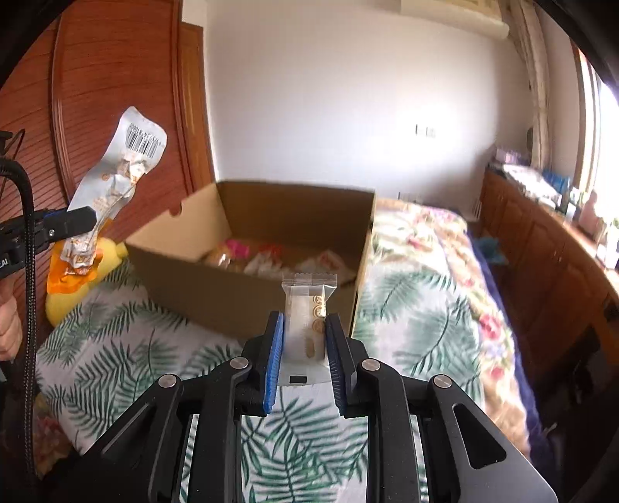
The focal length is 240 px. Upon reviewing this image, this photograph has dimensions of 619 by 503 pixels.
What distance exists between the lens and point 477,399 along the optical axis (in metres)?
0.178

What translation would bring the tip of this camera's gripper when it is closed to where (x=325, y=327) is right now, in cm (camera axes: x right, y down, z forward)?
(1.0, -0.2, -1.5)

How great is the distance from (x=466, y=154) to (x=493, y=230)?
0.645m

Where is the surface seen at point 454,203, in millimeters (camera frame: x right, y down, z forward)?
(1326, -460, 1748)

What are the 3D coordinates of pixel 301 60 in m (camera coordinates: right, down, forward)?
(-0.010, -1.566, 1.428)

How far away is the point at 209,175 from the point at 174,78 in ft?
4.238

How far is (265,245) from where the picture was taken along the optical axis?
1.485 feet

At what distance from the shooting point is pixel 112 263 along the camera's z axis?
601mm

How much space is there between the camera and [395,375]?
0.069 m

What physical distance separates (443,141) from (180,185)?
1.896 meters

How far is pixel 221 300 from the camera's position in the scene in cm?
23.4

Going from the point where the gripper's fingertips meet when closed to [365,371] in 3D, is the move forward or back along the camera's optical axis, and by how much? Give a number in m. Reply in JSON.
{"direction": "back", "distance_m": 0.056}

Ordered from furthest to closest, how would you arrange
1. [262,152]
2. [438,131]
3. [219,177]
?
1. [219,177]
2. [262,152]
3. [438,131]

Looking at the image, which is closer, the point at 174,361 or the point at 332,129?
the point at 174,361

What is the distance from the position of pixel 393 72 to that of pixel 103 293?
2.062 metres

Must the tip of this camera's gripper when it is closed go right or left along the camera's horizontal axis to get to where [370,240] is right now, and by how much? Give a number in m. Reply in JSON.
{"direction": "right", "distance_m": 0.067}

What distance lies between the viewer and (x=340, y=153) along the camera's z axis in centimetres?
182.7

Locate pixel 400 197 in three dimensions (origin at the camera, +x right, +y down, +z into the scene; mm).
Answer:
(842, -506, 1890)

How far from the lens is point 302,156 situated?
1.925 metres

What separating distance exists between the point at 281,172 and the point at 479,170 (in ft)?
5.819

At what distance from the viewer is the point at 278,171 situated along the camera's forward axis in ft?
6.785

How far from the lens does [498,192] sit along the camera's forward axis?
1.278m

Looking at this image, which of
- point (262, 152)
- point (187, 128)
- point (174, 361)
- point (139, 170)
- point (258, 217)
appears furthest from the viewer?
point (262, 152)

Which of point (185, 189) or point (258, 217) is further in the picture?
point (185, 189)

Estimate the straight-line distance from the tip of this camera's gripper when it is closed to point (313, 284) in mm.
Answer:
22

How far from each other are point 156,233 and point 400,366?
0.377 metres
